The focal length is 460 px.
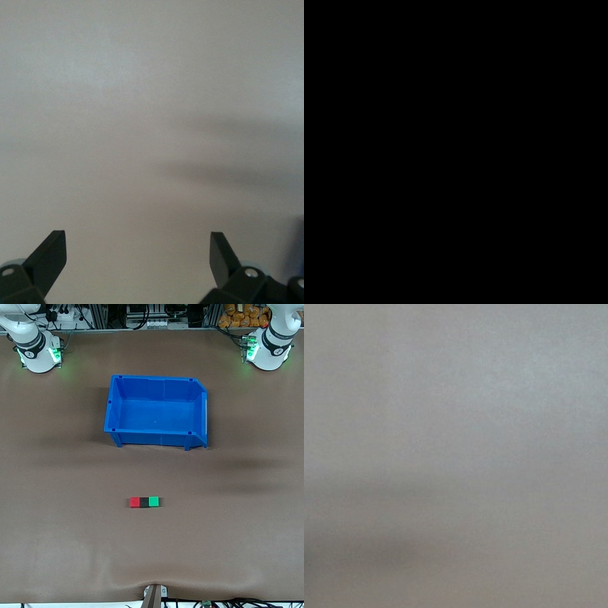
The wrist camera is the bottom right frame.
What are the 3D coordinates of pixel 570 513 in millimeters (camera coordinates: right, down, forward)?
(168, 85, 666)

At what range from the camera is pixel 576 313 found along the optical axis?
64.3 cm

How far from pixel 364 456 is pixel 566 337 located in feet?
1.093

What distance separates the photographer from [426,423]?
66.0 cm

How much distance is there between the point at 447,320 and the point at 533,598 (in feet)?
1.401

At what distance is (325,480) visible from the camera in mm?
671

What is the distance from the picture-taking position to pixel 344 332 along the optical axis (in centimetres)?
65.3

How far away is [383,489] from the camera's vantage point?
2.197ft

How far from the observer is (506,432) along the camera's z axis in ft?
2.161

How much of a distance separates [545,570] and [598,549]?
0.280 feet

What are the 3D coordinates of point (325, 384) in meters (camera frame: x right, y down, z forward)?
(-0.187, -0.102, 0.659)

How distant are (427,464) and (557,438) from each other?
190 millimetres

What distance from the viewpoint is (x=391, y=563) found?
0.678 meters

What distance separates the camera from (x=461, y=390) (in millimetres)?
655

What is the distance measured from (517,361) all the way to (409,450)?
199 mm

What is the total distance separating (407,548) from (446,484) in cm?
11.4

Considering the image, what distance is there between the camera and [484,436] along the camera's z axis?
2.164 feet

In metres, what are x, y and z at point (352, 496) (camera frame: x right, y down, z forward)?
(-0.153, 0.060, 0.671)
